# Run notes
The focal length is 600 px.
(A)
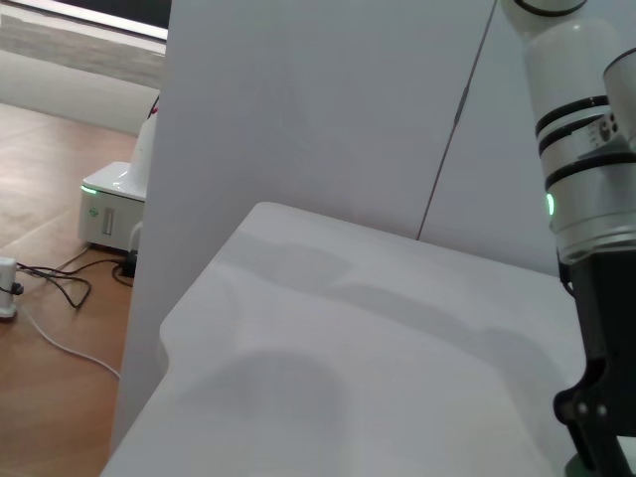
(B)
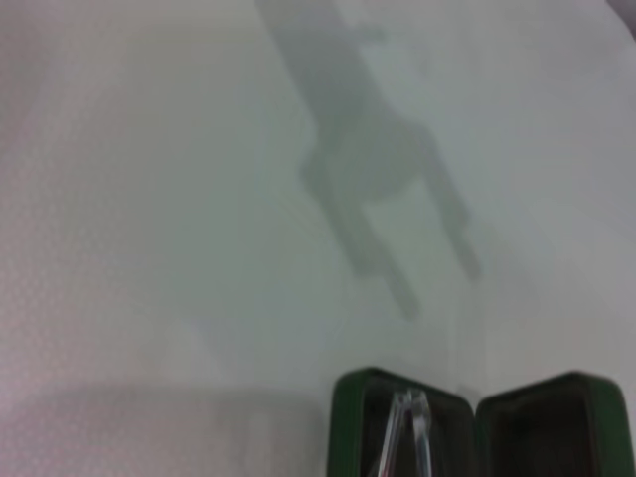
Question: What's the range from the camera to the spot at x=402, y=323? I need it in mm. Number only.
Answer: 263

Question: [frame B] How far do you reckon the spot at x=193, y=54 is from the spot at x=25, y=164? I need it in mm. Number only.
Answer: 83

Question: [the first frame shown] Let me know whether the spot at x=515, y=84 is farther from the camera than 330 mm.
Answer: Yes.

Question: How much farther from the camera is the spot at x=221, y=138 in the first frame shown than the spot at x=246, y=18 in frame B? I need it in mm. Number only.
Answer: 573

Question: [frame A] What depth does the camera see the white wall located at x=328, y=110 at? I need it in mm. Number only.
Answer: 791

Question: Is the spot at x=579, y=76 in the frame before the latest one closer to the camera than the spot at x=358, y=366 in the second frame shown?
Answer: No.

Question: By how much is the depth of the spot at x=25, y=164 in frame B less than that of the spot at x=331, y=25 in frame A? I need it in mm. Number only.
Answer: 575

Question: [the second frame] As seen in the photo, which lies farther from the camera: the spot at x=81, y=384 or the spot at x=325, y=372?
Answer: spot at x=325, y=372

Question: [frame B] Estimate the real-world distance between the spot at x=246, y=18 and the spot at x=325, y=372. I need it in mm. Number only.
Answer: 151

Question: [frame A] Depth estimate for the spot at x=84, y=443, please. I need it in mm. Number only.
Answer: 1435

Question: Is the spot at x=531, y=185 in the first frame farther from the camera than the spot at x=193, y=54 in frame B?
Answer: Yes.

